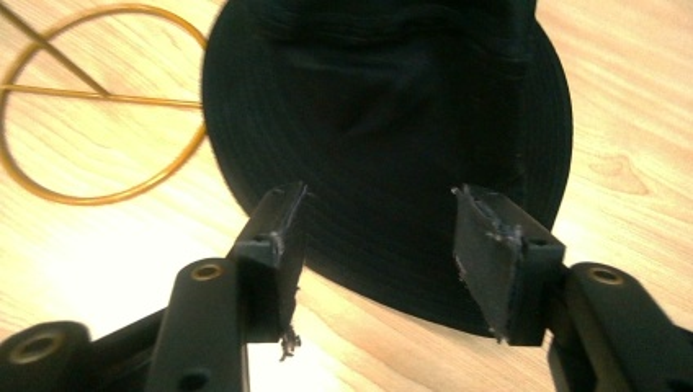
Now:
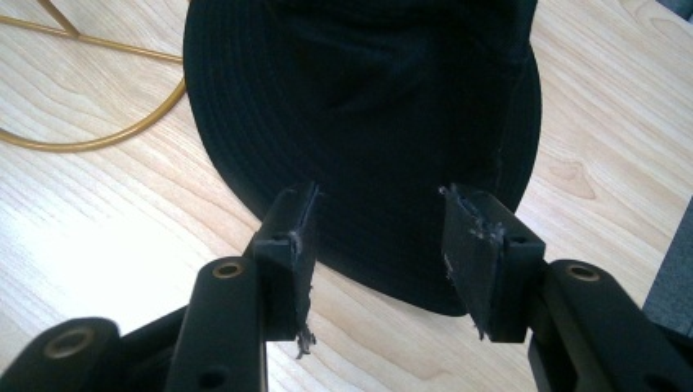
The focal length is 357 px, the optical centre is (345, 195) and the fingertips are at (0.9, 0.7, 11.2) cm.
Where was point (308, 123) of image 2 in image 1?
[323, 147]
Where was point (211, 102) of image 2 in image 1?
[230, 139]
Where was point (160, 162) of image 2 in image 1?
[188, 204]
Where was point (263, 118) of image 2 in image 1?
[280, 148]
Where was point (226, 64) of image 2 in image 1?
[240, 101]
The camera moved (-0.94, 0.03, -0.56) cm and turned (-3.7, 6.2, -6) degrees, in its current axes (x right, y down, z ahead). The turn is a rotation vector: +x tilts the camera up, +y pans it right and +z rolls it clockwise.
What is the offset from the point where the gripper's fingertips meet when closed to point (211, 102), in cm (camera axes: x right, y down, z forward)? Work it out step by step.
Same point in image 1: (230, 139)
Lens distortion: small
Corrected for the turn = (230, 139) rotated by (3.7, -6.2, 6) degrees = (192, 98)
Shift in x = 192 - 211 = -19 px
Pixels from centre = 192 - 345 = -153 px
Depth = (focal length × move right - pixels from centre × move ahead) / shift = (357 × (-0.94) - (-153) × (-0.56)) / (-19) = (-335.58 - 85.68) / (-19) = -421.26 / (-19) = 22.2 cm
Right of the camera = (x - centre x) × depth / focal length = (211 - 345) × 22.2 / 357 = -8.3 cm
Down from the camera = (y - centre y) × depth / focal length = (102 - 195) × 22.2 / 357 = -5.8 cm
Offset = (right, down, depth) - fingertips = (-8.3, -5.8, 22.2) - (0.9, 0.7, 11.2) = (-9.2, -6.5, 11.0) cm
Would the fingertips close on that exact spot? no
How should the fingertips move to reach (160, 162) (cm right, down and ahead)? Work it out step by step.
Same point in image 1: (188, 204)
Lens distortion: small
Corrected for the turn = (188, 204) rotated by (3.7, -6.2, 6) degrees = (140, 161)
Shift in x = 140 - 160 = -20 px
Pixels from centre = 140 - 345 = -205 px
Depth = (focal length × move right - pixels from centre × move ahead) / shift = (357 × (-0.94) - (-205) × (-0.56)) / (-20) = (-335.58 - 114.8) / (-20) = -450.38 / (-20) = 22.5 cm
Right of the camera = (x - centre x) × depth / focal length = (160 - 345) × 22.5 / 357 = -11.7 cm
Down from the camera = (y - centre y) × depth / focal length = (162 - 195) × 22.5 / 357 = -2.1 cm
Offset = (right, down, depth) - fingertips = (-11.7, -2.1, 22.5) - (0.9, 0.7, 11.2) = (-12.6, -2.8, 11.3) cm
Would the fingertips close on that exact spot? no
